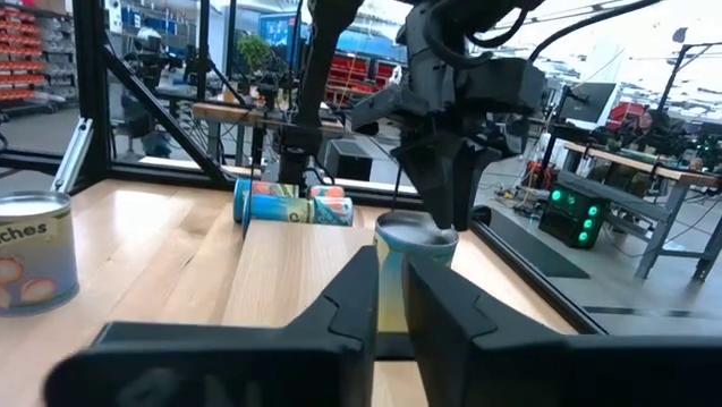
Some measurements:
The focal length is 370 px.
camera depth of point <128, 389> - 3.4 centimeters
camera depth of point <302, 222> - 53.8 centimeters
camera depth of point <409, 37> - 34.4 centimeters
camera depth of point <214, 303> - 38.5 centimeters
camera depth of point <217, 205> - 64.3 centimeters
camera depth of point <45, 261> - 32.2 centimeters
